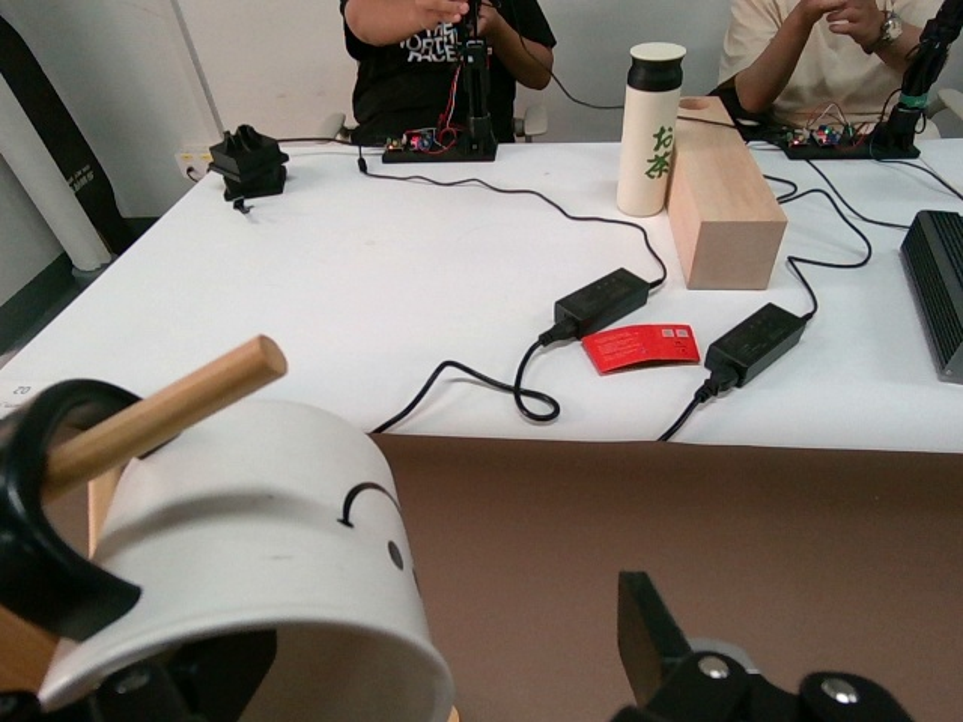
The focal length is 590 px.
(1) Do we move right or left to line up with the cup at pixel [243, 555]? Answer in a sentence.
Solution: Measured against the claw, the cup at pixel [243, 555] lies left.
